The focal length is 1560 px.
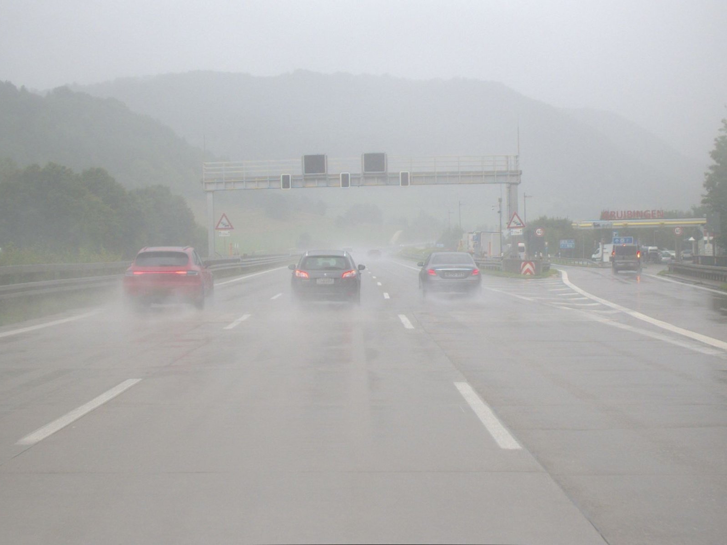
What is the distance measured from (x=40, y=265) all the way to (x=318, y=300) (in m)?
6.99

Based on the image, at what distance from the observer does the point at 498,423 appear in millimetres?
14321

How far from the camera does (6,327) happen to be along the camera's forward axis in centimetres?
3092

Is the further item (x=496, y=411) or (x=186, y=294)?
(x=186, y=294)

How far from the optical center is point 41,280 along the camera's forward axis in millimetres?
38921

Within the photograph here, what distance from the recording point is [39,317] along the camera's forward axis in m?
34.3

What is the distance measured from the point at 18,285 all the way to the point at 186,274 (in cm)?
384

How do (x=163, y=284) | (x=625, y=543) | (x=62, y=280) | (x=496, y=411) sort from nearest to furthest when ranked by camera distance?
(x=625, y=543)
(x=496, y=411)
(x=163, y=284)
(x=62, y=280)

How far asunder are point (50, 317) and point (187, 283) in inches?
127

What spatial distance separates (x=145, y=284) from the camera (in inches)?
1422

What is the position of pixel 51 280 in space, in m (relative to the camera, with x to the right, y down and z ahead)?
(-7.80, 0.20, 39.03)

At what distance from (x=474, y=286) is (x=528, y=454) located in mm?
35552

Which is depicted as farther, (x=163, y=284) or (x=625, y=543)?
(x=163, y=284)

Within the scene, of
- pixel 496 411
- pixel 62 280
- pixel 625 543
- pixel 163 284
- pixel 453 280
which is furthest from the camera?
pixel 453 280

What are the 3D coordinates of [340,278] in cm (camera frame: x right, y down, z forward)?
(-56, 14, 3796)

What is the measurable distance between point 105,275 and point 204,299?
11722mm

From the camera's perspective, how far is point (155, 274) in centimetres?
3612

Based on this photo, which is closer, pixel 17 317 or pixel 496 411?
pixel 496 411

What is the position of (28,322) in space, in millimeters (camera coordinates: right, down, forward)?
(-7074, 1051, 32952)

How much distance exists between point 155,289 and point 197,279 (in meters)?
1.00

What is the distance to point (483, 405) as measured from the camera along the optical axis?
16.0m

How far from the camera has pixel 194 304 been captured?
119 ft

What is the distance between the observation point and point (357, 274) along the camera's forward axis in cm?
3813
